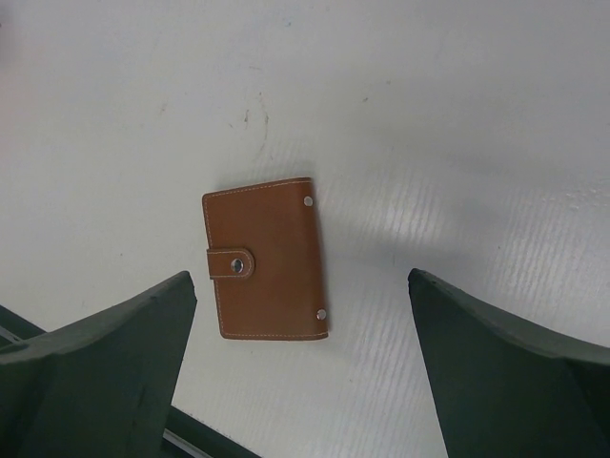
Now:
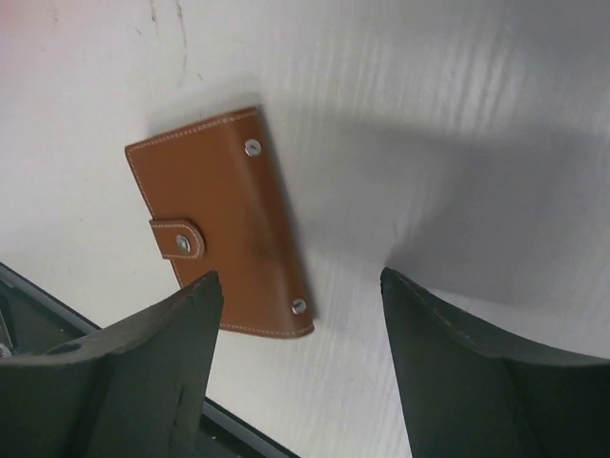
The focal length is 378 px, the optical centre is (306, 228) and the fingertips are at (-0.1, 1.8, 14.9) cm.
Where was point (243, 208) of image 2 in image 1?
[292, 241]
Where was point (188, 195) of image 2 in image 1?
[250, 230]
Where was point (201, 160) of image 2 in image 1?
[268, 206]
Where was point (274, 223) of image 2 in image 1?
[312, 253]
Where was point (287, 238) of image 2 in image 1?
[319, 265]
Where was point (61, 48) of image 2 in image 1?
[159, 127]
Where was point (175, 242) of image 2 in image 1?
[229, 265]
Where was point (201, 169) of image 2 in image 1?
[266, 212]
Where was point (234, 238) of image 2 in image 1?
[281, 261]
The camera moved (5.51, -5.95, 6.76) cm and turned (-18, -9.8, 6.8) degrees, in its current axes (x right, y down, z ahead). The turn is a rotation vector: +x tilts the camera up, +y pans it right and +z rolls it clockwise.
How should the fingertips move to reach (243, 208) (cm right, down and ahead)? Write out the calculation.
Same point in image 1: (292, 241)
Lens distortion: small
With the camera's turn undone = (292, 241) rotated by (18, 9.8, -6.8) degrees = (352, 117)
Shift in x = 352 - 243 = 109 px
Pixels from centre = 352 - 306 = 46 px
Depth = (focal length · move right - pixels from centre · move ahead) / shift = (378 · 5.51 - 46 · 6.76) / 109 = (2082.78 - 310.96) / 109 = 1771.82 / 109 = 16.3 cm
Right of the camera = (x - centre x) · depth / focal length = (243 - 306) · 16.3 / 378 = -2.7 cm
Down from the camera = (y - centre y) · depth / focal length = (208 - 228) · 16.3 / 378 = -0.9 cm
Offset = (right, down, depth) - fingertips = (-2.7, -0.9, 16.3) - (-0.1, 1.8, 14.9) = (-2.6, -2.7, 1.4) cm
Between the fingers? no
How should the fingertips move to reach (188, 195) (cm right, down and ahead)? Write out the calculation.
Same point in image 1: (250, 230)
Lens distortion: small
With the camera's turn undone = (250, 230) rotated by (18, 9.8, -6.8) degrees = (308, 111)
Shift in x = 308 - 188 = 120 px
Pixels from centre = 308 - 306 = 2 px
Depth = (focal length · move right - pixels from centre · move ahead) / shift = (378 · 5.51 - 2 · 6.76) / 120 = (2082.78 - 13.52) / 120 = 2069.26 / 120 = 17.2 cm
Right of the camera = (x - centre x) · depth / focal length = (188 - 306) · 17.2 / 378 = -5.4 cm
Down from the camera = (y - centre y) · depth / focal length = (195 - 228) · 17.2 / 378 = -1.5 cm
Offset = (right, down, depth) - fingertips = (-5.4, -1.5, 17.2) - (-0.1, 1.8, 14.9) = (-5.3, -3.3, 2.3) cm
Between the fingers? no
